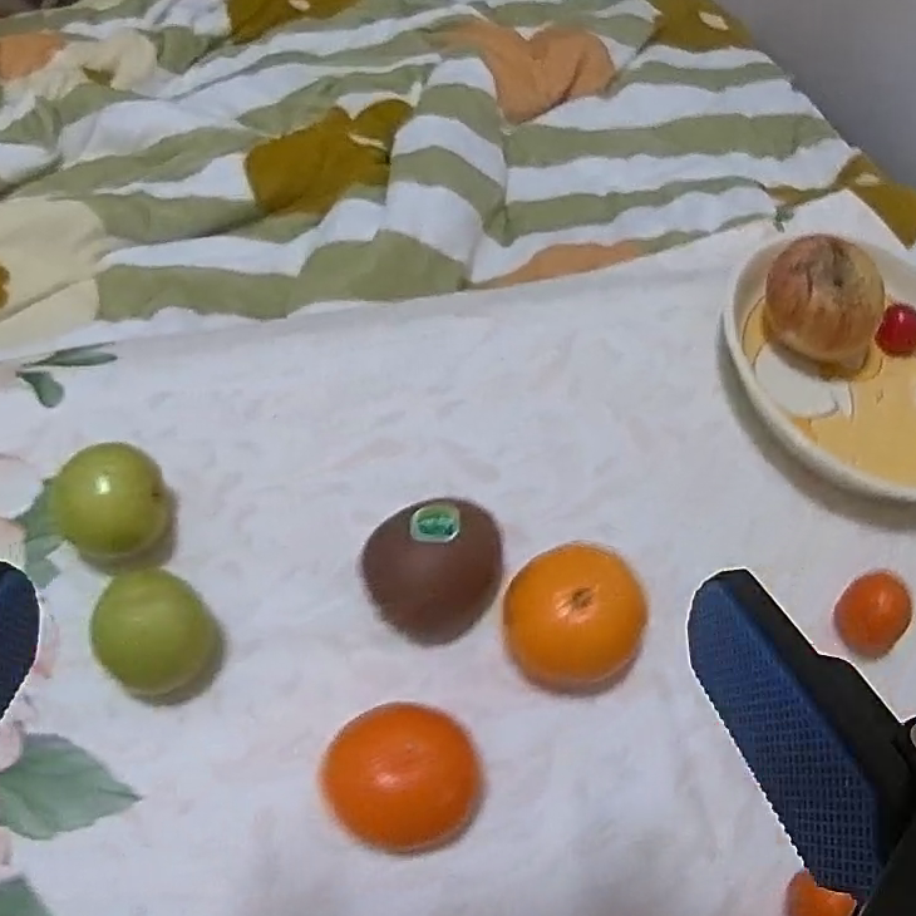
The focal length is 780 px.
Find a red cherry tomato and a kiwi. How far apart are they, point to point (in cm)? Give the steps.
Red cherry tomato: at (899, 336), depth: about 38.8 cm
Kiwi: at (432, 564), depth: about 29.9 cm
Difference in the image plane: about 31.0 cm
Depth difference = 38.8 - 29.9 = 8.9 cm
Distance = sqrt(difference in the image plane^2 + depth difference^2) = sqrt(31.0^2 + 8.9^2) = 32.3 cm
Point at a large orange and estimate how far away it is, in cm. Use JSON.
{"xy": [571, 602], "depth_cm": 27.8}
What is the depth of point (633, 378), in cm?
40.7
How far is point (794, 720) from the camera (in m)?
0.074
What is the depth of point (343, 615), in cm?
32.4
